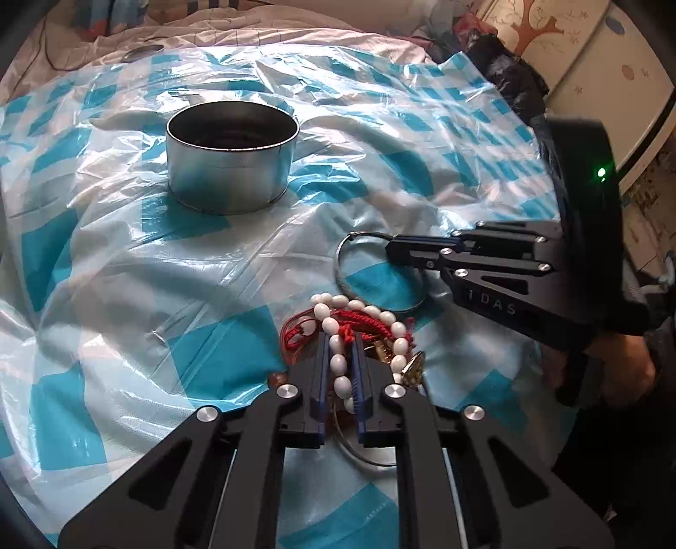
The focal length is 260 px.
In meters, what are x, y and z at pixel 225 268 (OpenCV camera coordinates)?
(-0.059, -0.004, 0.130)

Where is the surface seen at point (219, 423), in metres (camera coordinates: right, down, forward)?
(-0.034, 0.043, 0.062)

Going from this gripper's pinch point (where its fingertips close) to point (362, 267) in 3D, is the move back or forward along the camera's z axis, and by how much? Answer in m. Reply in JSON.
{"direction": "forward", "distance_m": 0.044}

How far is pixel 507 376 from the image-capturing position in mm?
145

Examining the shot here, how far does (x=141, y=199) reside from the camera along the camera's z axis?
13.7 centimetres

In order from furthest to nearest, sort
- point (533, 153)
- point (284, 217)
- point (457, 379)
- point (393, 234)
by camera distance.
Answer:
point (533, 153), point (393, 234), point (284, 217), point (457, 379)

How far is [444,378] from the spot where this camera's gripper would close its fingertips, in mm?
76

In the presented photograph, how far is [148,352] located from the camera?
0.329 ft

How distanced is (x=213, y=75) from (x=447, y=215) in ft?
1.20

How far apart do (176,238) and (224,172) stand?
0.158 feet

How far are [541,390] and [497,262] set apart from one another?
0.12 metres

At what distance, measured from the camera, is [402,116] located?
33.1 cm

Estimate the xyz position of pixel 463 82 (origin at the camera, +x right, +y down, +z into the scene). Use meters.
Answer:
(0.420, -0.634, 0.605)

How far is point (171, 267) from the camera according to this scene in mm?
118

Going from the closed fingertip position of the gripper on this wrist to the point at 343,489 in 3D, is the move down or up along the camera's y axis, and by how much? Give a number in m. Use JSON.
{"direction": "down", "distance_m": 0.064}

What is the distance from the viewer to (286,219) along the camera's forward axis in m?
0.17

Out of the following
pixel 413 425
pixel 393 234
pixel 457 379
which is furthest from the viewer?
pixel 393 234

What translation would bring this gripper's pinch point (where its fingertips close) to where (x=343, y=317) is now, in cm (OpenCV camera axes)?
(0.4, -1.3, 0.7)

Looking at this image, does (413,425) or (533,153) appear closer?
(413,425)

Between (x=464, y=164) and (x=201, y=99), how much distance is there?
1.150ft

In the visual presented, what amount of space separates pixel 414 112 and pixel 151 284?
1.439 ft

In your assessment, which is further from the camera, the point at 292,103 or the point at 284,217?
the point at 292,103

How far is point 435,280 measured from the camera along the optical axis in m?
0.19

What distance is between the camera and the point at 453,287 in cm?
13.0

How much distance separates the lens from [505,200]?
32.2 centimetres

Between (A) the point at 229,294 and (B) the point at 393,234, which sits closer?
(A) the point at 229,294

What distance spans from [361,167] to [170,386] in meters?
0.21
